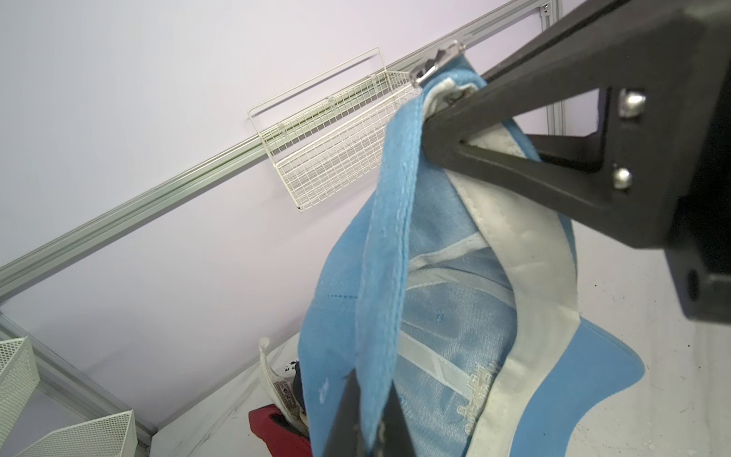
depth reading for the silver metal buckle at [436, 64] - 10 centimetres
camera-to-surface at [367, 310] distance - 8 centimetres
excess range of the surface at [14, 416] relative to the surface at [670, 54] - 29 centimetres
the surface at [493, 139] z-depth - 11 centimetres
distance from camera to the surface at [393, 128] - 10 centimetres
sensor-to-surface at [691, 195] distance - 8 centimetres
